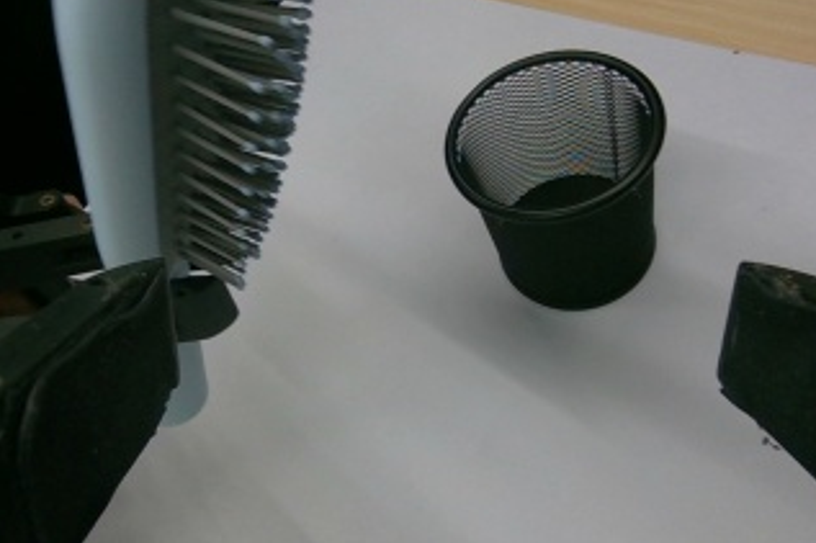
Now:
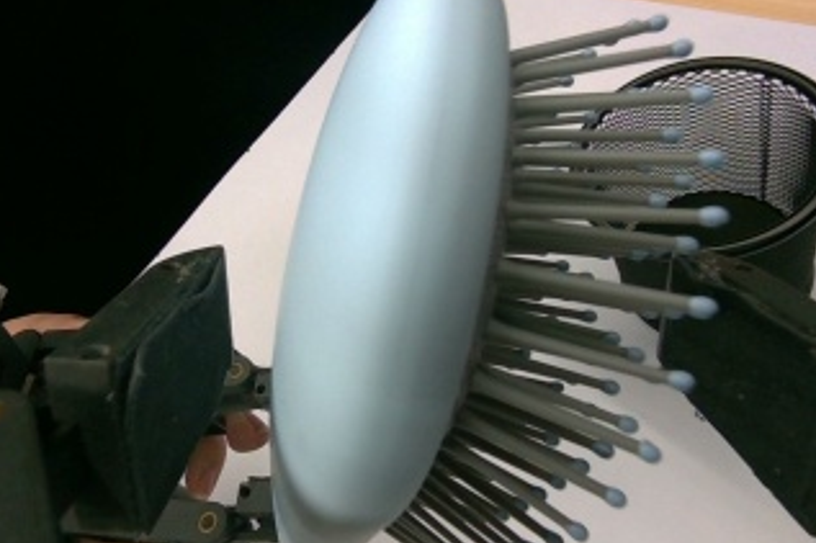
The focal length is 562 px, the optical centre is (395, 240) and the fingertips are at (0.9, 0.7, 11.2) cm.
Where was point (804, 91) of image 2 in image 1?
[634, 80]
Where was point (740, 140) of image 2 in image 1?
[593, 125]
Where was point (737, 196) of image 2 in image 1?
[595, 177]
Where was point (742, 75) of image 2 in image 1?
[590, 67]
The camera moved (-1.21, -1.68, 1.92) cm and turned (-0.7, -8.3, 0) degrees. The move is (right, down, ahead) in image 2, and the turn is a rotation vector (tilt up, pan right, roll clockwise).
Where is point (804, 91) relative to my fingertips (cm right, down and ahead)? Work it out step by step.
In image 1: (634, 80)
Lens distortion: small
With the camera's turn undone = (634, 80) rotated by (0.7, 8.3, 0) degrees = (738, 60)
Shift in x = 738 - 804 = -66 px
Pixels from centre = 738 - 395 = 343 px
Depth = (focal length * move right - pixels from centre * move ahead) / shift = (562 * (-1.21) - 343 * 1.92) / (-66) = (-680.02 - 658.56) / (-66) = -1338.58 / (-66) = 20.3 cm
Right of the camera ~ 15.0 cm
Down from the camera ~ -5.5 cm
From the fingertips = (right, down, depth) - fingertips = (15.0, -5.5, 20.3) - (0.9, 0.7, 11.2) = (14.1, -6.2, 9.1) cm
Between the fingers? no
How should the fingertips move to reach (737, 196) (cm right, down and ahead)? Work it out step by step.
In image 1: (595, 177)
Lens distortion: small
With the camera's turn undone = (595, 177) rotated by (0.7, 8.3, 0) degrees = (693, 166)
Shift in x = 693 - 737 = -44 px
Pixels from centre = 693 - 395 = 298 px
Depth = (focal length * move right - pixels from centre * move ahead) / shift = (562 * (-1.21) - 298 * 1.92) / (-44) = (-680.02 - 572.16) / (-44) = -1252.18 / (-44) = 28.5 cm
Right of the camera ~ 17.6 cm
Down from the camera ~ -2.2 cm
From the fingertips = (right, down, depth) - fingertips = (17.6, -2.2, 28.5) - (0.9, 0.7, 11.2) = (16.7, -2.9, 17.3) cm
Between the fingers? no
